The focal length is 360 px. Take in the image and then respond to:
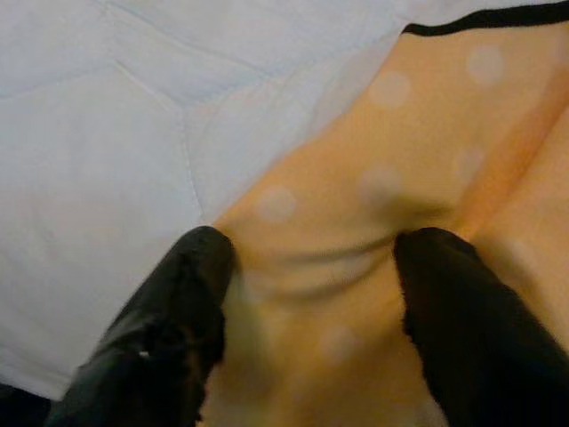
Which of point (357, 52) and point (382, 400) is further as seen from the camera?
point (357, 52)

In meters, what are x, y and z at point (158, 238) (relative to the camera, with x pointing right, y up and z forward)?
(-0.038, -0.008, 0.108)

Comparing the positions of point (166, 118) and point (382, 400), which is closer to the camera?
point (382, 400)

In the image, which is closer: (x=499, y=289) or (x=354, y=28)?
(x=499, y=289)

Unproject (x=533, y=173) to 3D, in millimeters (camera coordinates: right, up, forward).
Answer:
(61, 10, 88)

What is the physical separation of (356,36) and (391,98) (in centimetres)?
3.7

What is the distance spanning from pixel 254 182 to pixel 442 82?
5.6 centimetres

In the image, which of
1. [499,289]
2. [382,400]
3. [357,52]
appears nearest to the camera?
[499,289]

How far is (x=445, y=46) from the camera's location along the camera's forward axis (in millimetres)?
92

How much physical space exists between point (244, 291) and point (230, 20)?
0.092 metres

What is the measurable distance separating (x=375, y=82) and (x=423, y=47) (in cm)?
1.5

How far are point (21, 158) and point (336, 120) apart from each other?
10.6cm

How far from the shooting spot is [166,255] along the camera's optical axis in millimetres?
83

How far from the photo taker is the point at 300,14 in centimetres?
12.0

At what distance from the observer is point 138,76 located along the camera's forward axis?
4.87 inches

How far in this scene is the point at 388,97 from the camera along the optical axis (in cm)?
9.0

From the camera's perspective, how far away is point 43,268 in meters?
0.115

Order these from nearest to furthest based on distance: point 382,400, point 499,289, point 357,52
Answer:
point 499,289 < point 382,400 < point 357,52

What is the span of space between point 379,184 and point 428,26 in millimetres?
50

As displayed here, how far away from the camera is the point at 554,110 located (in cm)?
8.9

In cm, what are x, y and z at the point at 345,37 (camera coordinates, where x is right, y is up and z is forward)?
(2.0, 5.7, 11.6)

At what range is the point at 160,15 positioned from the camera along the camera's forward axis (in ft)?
0.425

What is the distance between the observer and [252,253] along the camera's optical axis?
9.8 cm
